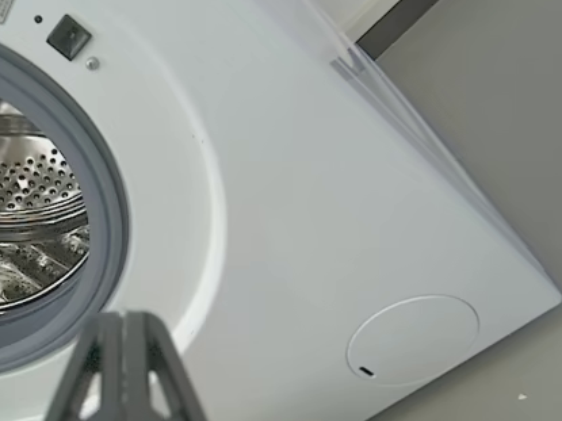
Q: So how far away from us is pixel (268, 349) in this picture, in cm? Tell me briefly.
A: I'd estimate 59.3 cm.
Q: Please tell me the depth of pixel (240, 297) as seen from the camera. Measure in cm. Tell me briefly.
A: It's about 55.3 cm away.
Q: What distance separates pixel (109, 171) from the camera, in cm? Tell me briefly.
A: About 48.5 cm.
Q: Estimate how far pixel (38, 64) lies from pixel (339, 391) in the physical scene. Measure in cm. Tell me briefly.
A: roughly 40.0 cm
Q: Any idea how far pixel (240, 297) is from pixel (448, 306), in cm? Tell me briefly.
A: It's about 17.7 cm.
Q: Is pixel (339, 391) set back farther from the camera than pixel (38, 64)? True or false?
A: True
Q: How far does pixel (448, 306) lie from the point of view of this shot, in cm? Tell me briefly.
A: About 60.4 cm.
